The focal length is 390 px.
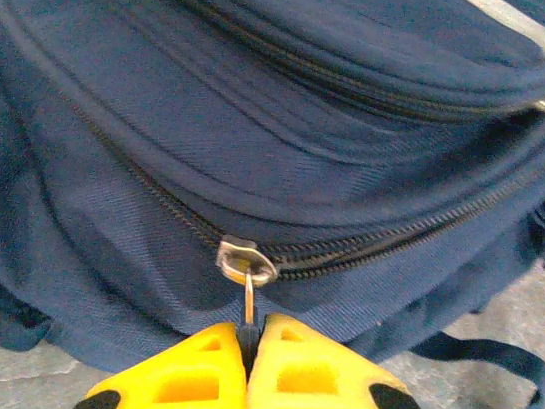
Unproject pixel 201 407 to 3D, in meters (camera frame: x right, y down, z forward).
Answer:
(-0.011, 0.031, 0.059)

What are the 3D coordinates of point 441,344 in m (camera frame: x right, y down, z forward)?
(0.097, 0.080, 0.232)

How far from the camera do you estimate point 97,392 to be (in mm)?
62

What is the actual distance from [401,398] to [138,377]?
0.139 feet

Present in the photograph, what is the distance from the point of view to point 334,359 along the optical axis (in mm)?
72

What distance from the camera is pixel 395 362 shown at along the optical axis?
0.230 metres

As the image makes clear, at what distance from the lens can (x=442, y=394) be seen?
23.3cm

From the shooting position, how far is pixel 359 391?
0.062 meters

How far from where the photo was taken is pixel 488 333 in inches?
10.14

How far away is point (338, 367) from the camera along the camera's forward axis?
0.070 metres

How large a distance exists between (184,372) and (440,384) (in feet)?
0.696

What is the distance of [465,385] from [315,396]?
223 mm

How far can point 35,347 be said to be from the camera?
171 millimetres

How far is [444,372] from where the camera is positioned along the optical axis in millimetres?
238

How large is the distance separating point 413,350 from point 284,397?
197 millimetres

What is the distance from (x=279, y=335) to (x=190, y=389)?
0.020m

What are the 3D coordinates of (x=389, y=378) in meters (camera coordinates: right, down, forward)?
(0.019, 0.029, 0.066)
